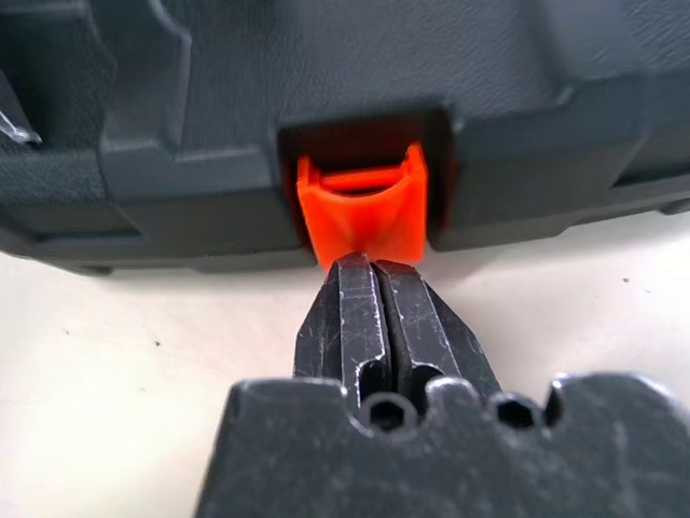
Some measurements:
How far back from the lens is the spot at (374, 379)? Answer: 63 millimetres
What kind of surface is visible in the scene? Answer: It is a pale, off-white surface with a few small dark specks.
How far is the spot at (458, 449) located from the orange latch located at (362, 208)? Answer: 53 millimetres
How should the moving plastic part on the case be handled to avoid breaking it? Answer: Grip it squarely and move it gently.
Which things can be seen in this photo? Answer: A dark plastic case with a bright orange-red latch, and the black jaws of a gripper.
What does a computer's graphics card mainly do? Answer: It processes and produces the images that are shown on the display.
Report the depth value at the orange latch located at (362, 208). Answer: 88 millimetres
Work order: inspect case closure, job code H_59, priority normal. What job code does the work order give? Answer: H_59
